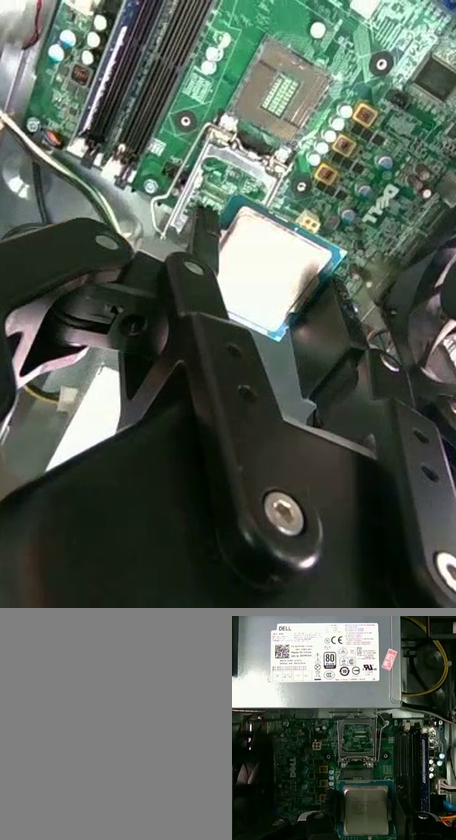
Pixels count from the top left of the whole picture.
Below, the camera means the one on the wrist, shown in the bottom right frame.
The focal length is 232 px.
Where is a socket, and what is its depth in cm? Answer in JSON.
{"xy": [358, 737], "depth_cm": 30.6}
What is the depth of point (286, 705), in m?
0.164
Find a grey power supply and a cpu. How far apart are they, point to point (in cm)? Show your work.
Grey power supply: at (306, 652), depth ≈ 16.6 cm
Cpu: at (366, 810), depth ≈ 14.9 cm
Gap across the image ≈ 11.4 cm
Depth gap = 16.6 - 14.9 = 1.7 cm
Distance = √(gap across the image² + depth gap²) = √(11.4² + 1.7²) = 11.5 cm
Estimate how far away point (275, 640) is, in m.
0.165
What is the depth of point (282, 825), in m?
0.098
